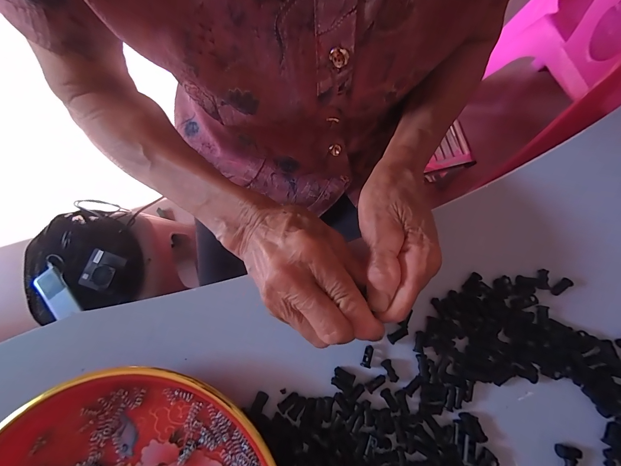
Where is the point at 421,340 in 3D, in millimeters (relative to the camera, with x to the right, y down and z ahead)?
(88, 86, 233)

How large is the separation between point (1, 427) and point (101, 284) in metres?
0.44

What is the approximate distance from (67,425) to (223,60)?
11.19 inches

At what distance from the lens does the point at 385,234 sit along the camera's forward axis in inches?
7.33

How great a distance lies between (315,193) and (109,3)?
27.7 cm

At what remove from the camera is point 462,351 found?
0.763ft

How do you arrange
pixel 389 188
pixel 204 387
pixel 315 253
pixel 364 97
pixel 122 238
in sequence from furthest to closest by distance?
pixel 122 238 > pixel 364 97 > pixel 204 387 > pixel 389 188 > pixel 315 253

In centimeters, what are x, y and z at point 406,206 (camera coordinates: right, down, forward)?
(6.3, -1.8, 19.1)

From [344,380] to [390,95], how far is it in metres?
0.24

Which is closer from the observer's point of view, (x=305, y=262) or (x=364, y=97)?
(x=305, y=262)

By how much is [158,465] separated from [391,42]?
1.142 feet

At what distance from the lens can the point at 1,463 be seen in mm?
196

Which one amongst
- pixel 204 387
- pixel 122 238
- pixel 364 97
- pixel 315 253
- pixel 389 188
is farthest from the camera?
pixel 122 238

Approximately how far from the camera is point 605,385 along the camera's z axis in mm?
226

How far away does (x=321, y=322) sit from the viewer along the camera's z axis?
176 millimetres

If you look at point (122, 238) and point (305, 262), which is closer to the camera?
point (305, 262)

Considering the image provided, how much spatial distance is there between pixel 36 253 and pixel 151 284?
0.23 meters

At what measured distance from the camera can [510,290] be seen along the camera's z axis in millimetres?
243

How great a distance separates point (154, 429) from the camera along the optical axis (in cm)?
21.5

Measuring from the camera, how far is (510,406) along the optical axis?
227 millimetres

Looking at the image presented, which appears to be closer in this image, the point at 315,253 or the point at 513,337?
the point at 315,253

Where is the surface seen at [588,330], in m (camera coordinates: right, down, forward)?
(0.224, 0.078, 0.236)

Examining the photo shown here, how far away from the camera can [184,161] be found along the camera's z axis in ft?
0.82
